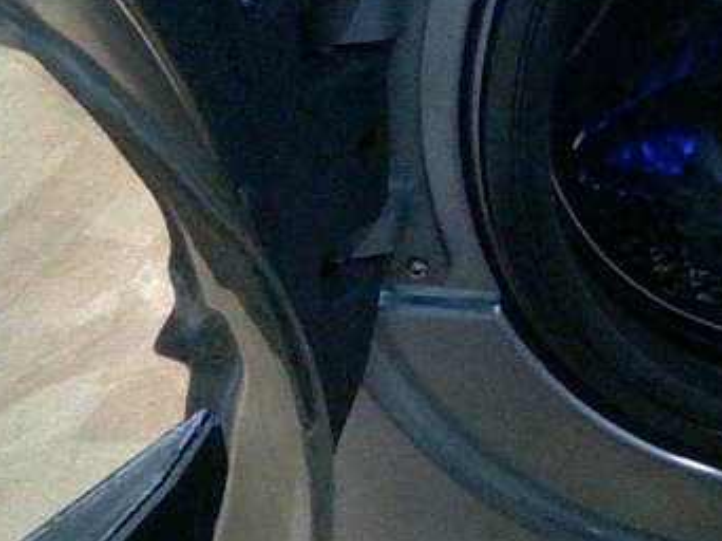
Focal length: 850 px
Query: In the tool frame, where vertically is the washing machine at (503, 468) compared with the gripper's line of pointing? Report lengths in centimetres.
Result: A correction of 23.6 centimeters down.
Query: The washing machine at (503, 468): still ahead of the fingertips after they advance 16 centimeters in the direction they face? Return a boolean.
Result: true
